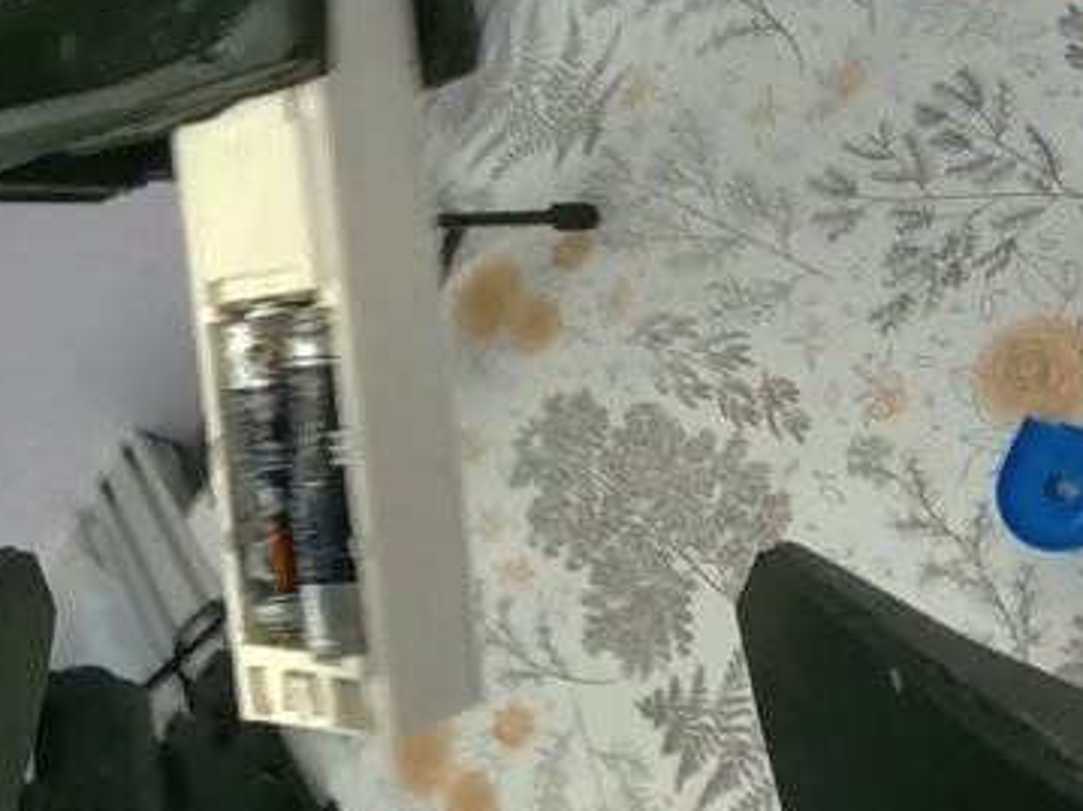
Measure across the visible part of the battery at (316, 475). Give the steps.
Real size ≈ 4.5 cm
Edges: (299, 315), (336, 654)
Apparent size = √((336 − 299)² + (654 − 315)²) = 341 px
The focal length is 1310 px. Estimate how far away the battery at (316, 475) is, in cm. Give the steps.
Distance from the camera = focal length × real size / apparent size = 1310 × 4.5 / 341 = 17.3 cm
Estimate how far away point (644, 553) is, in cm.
53.1
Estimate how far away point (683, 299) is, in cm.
56.0
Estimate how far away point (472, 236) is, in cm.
67.7
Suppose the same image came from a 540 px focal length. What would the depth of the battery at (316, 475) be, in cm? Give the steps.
Distance from the camera = focal length × real size / apparent size = 540 × 4.5 / 341 = 7.1 cm
